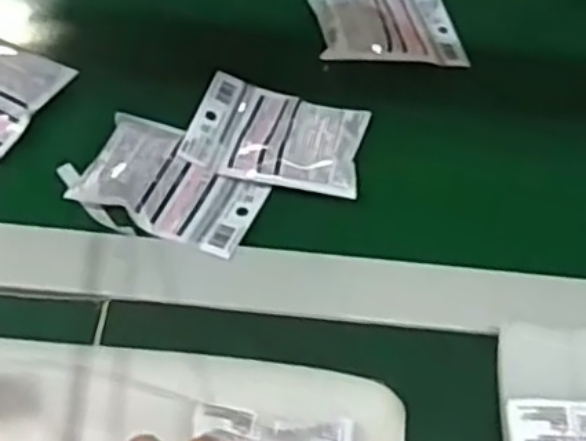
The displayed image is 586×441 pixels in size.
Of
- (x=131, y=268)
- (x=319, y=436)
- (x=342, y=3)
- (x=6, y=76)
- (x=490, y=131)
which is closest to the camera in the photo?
(x=319, y=436)

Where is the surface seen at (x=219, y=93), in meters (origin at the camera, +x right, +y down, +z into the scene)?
(-0.059, -0.104, 0.653)

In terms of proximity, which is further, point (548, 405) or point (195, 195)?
point (195, 195)

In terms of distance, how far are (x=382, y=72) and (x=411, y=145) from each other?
83mm

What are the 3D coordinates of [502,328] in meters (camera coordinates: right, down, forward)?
(0.139, 0.071, 0.540)

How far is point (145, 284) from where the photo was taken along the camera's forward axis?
558mm

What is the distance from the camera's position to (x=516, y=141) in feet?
2.688

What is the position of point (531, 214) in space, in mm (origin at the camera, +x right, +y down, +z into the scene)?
(238, -7, 808)

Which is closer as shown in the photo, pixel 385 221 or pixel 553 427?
pixel 553 427

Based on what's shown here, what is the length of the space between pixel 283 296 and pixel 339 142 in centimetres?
13.1

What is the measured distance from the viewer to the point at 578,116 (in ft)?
2.603

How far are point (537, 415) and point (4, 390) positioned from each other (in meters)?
0.325

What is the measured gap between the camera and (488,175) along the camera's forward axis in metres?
0.828

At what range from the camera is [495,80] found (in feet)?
2.695

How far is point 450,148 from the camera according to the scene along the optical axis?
0.841 metres

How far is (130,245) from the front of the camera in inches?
22.46

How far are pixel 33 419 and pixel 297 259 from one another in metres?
0.205

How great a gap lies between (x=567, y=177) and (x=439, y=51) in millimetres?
196

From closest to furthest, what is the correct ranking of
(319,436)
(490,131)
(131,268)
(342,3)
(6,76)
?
(319,436) < (131,268) < (6,76) < (342,3) < (490,131)

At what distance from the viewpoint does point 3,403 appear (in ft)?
1.615

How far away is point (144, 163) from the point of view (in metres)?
0.597

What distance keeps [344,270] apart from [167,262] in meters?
0.126

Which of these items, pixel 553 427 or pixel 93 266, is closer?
pixel 553 427
